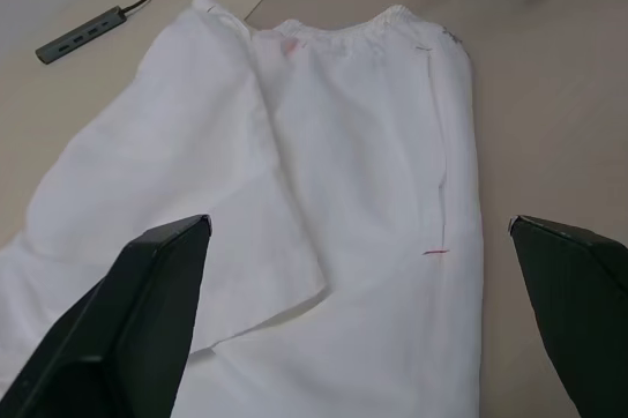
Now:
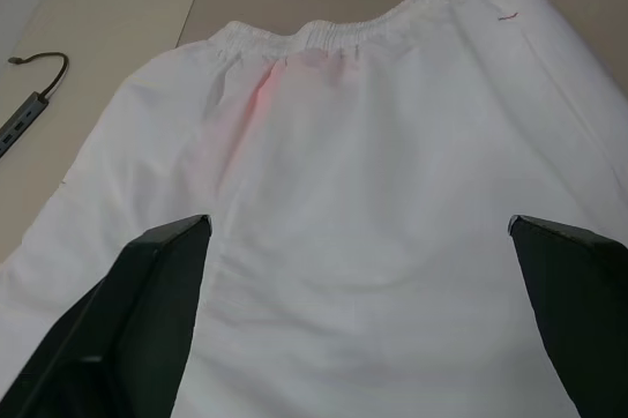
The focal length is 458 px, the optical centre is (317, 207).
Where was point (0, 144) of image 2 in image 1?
[70, 42]
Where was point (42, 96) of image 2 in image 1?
[122, 12]
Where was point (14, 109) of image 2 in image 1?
[93, 17]
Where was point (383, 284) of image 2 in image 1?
[381, 251]
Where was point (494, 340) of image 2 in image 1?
[471, 328]
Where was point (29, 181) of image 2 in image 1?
[84, 81]
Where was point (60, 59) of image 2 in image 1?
out of view
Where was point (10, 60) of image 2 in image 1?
out of view
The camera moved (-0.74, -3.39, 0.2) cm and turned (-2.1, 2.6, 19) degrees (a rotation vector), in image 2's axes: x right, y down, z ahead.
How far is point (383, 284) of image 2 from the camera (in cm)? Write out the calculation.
In image 1: (381, 251)
Lens distortion: small
With the camera's turn undone = (381, 251) rotated by (2.1, -2.6, -19) degrees = (368, 215)
Disparity in y = 215 - 284 = -69 px
Pixels from centre = 215 - 207 = 8 px
Depth = (focal length * move down - pixels from centre * move ahead) / disparity = (458 * (-3.39) - 8 * 0.2) / (-69) = (-1552.62 - 1.6) / (-69) = -1554.22 / (-69) = 22.5 cm
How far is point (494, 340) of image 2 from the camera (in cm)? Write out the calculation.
In image 1: (471, 328)
Lens distortion: small
With the camera's turn undone = (471, 328) rotated by (2.1, -2.6, -19) degrees = (475, 257)
Disparity in y = 257 - 340 = -83 px
Pixels from centre = 257 - 207 = 50 px
Depth = (focal length * move down - pixels from centre * move ahead) / disparity = (458 * (-3.39) - 50 * 0.2) / (-83) = (-1552.62 - 10) / (-83) = -1562.62 / (-83) = 18.8 cm
